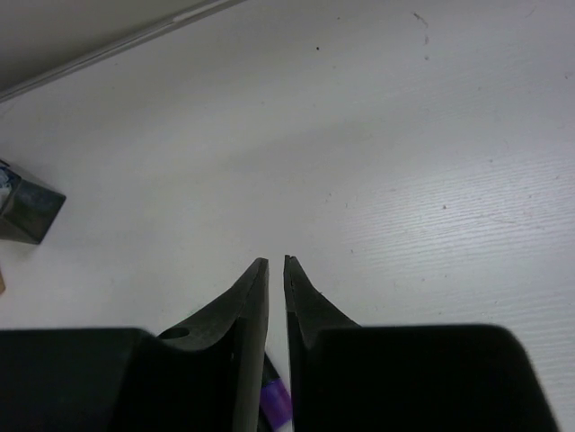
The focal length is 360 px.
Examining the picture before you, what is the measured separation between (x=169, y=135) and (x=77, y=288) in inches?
8.23

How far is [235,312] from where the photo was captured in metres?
0.09

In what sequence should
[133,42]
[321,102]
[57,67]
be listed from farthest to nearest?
[57,67] → [133,42] → [321,102]

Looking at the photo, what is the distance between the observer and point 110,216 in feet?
1.39

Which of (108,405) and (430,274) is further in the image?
(430,274)

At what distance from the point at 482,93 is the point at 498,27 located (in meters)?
0.07

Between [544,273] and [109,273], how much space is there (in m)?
0.42

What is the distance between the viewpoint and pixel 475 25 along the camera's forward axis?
336 millimetres

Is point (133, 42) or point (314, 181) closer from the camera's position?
point (314, 181)

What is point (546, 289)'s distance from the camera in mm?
259

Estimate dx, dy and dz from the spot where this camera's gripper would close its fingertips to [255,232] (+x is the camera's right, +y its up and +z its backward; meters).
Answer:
(-0.028, 0.005, -0.203)

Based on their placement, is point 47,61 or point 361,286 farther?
point 47,61

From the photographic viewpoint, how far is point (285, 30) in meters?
0.41

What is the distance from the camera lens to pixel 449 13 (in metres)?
0.35

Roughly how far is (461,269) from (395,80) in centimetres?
19.1

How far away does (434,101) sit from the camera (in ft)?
1.08

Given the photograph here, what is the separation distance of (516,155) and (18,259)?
1.893 feet

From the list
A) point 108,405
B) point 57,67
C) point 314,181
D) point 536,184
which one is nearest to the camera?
point 108,405

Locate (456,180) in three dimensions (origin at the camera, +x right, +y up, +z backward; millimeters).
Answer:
(143, 33, -302)

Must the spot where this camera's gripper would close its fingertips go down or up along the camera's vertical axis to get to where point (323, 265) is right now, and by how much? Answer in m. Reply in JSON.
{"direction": "down", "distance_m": 0.022}

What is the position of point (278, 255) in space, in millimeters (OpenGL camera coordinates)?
(-10, -35, -338)

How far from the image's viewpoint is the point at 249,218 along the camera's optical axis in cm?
36.0

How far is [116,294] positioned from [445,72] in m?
0.41

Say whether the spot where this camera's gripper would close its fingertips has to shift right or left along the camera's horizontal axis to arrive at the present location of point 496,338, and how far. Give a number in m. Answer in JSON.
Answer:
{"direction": "right", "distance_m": 0.024}

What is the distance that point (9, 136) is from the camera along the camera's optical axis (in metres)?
0.54

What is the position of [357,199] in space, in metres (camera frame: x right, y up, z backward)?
(0.062, 0.018, -0.327)

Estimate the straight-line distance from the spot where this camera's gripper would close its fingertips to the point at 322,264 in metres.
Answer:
0.18
